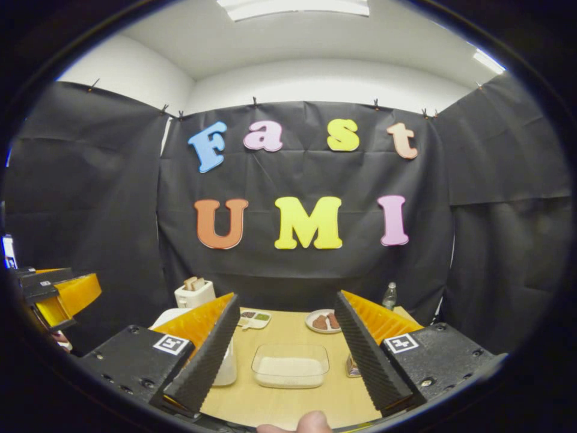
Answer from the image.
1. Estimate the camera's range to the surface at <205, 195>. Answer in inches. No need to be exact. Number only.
40
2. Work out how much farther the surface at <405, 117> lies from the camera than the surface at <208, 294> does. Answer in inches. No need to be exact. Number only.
11
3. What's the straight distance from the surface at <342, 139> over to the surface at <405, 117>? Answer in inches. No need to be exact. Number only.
25
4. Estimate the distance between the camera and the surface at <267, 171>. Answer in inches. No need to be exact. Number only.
42
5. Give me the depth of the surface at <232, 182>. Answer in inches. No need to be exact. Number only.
41
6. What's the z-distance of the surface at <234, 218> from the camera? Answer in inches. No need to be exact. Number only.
40
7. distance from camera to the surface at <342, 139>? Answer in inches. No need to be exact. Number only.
43
